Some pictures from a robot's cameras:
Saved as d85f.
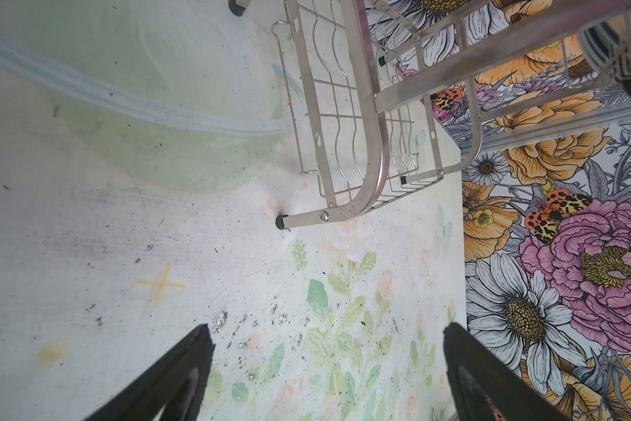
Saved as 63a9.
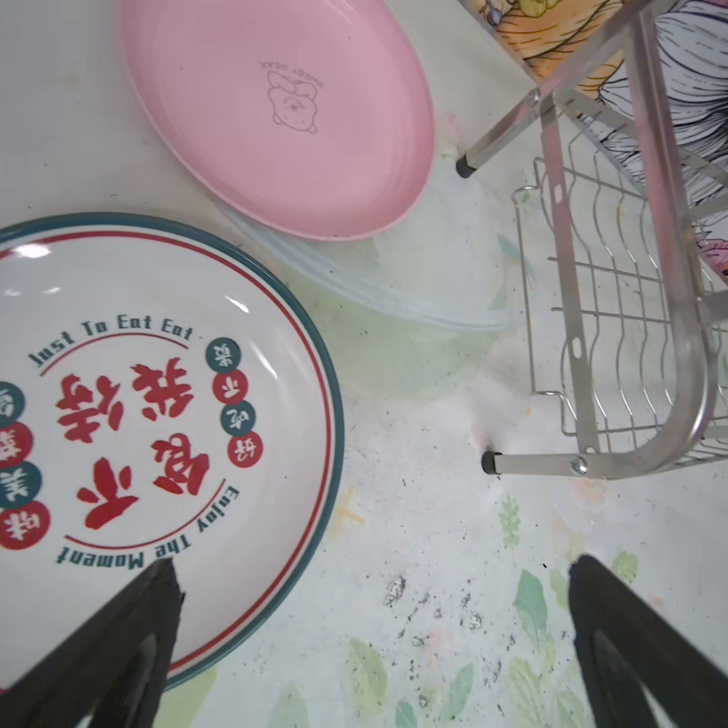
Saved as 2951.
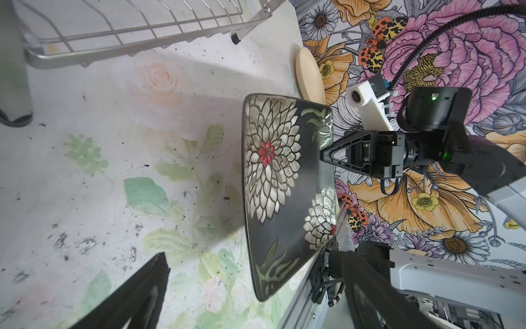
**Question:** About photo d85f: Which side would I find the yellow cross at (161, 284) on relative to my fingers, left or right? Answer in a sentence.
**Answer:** For the yellow cross at (161, 284), it's left.

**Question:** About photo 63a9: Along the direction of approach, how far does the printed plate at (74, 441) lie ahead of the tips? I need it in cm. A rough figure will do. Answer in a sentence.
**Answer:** I'd say 9 centimetres.

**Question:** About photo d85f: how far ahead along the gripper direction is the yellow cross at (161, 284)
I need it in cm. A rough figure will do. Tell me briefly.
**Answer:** 8 centimetres in the pointing direction.

